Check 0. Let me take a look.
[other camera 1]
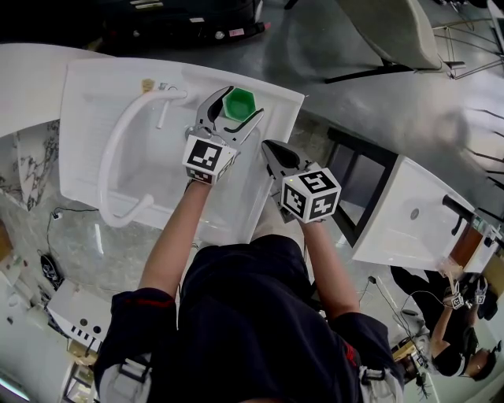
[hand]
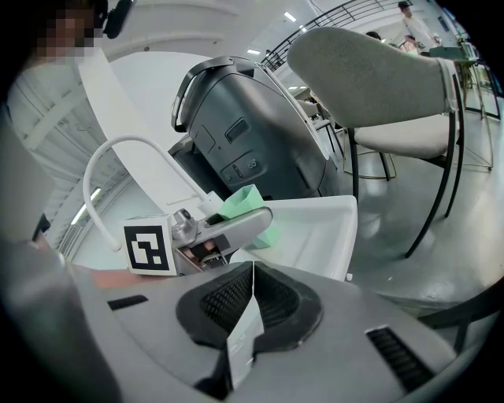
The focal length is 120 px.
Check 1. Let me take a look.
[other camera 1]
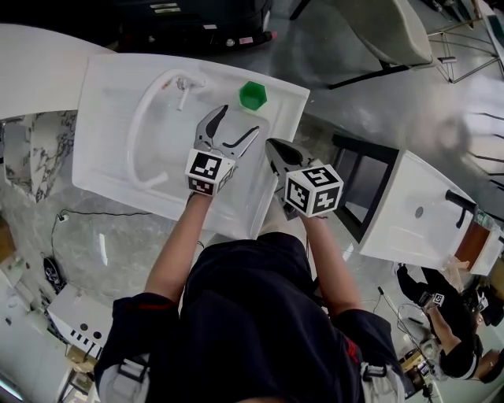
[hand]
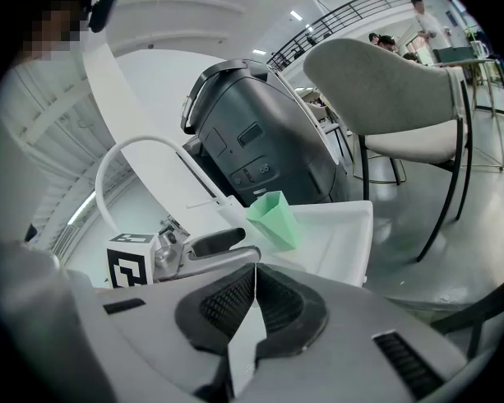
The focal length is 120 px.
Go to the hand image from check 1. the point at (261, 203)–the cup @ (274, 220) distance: 0.059 metres
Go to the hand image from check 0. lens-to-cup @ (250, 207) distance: 0.148 metres
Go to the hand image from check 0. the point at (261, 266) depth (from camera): 0.094 metres
